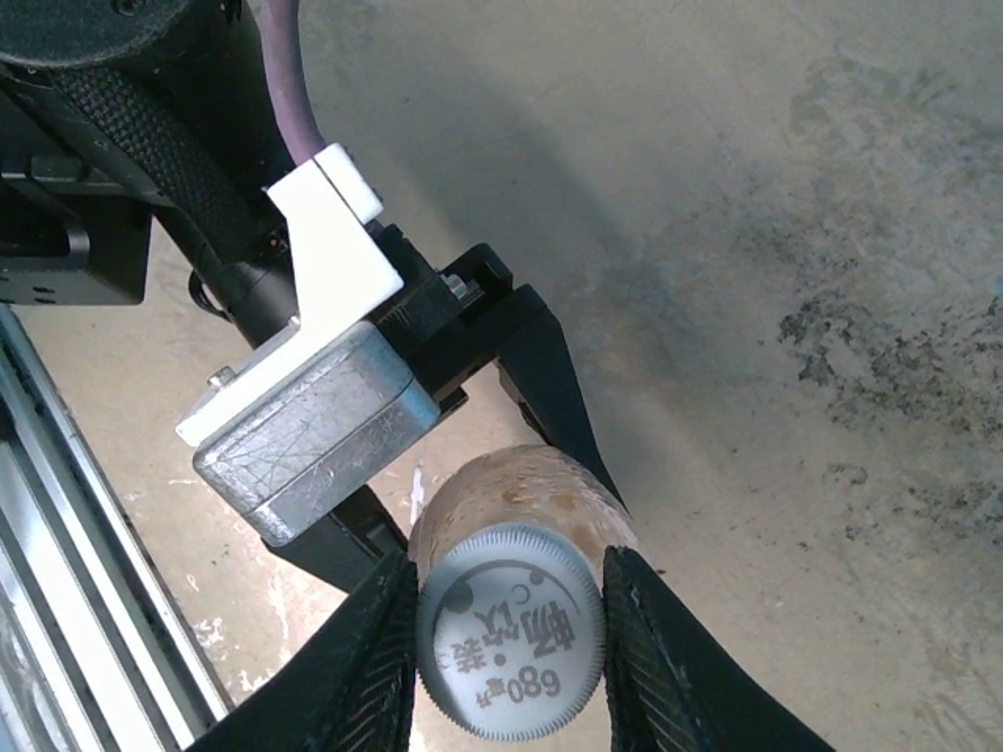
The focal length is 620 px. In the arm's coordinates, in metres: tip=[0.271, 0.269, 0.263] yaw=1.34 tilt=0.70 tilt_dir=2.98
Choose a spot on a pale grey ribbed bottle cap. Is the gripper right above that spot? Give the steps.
Pale grey ribbed bottle cap: pixel (510, 635)
Going straight down, the gripper lands at: (511, 581)
Offset right in the picture: about 0.001 m
Offset up in the picture: about -0.007 m
Picture right, in the arm's axes = (cos(yaw), sin(yaw)) = (cos(1.34), sin(1.34)) = (0.229, 0.973)
Picture up, in the arm's axes = (-sin(yaw), cos(yaw)) = (-0.973, 0.229)
Move = offset right * picture right + offset up * picture up = 0.001 * (0.229, 0.973) + (-0.007) * (-0.973, 0.229) = (0.007, -0.001) m
Goal = tip + move = (0.271, 0.269) + (0.007, -0.001) = (0.278, 0.268) m
Length of the move = sqrt(0.007^2 + (-0.001)^2) = 0.007 m
Lined up (within 0.02 m)? 0.007 < 0.02, so yes
